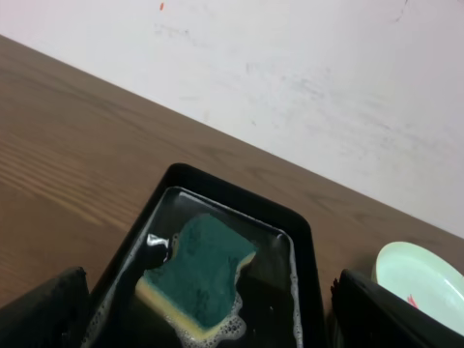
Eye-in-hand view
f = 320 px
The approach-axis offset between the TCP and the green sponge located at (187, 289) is 11.3 cm.
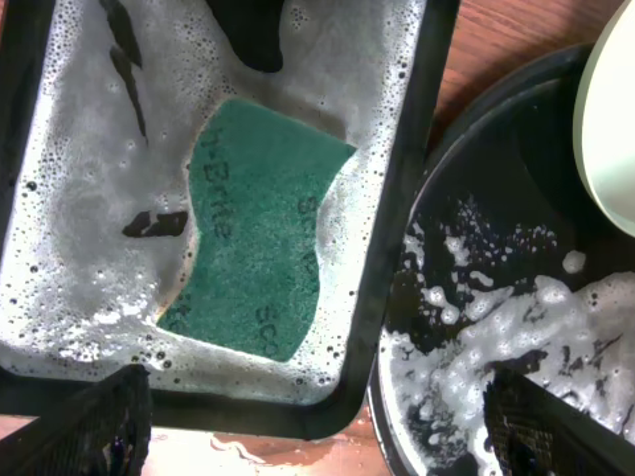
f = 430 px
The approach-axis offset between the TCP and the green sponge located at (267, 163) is 12.7 cm.
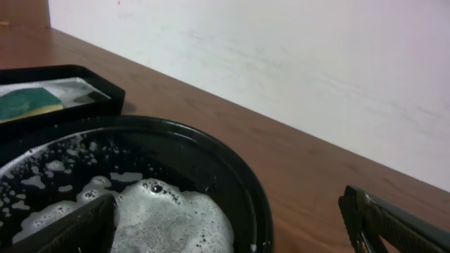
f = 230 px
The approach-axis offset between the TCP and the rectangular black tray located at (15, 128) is 20.0 cm.
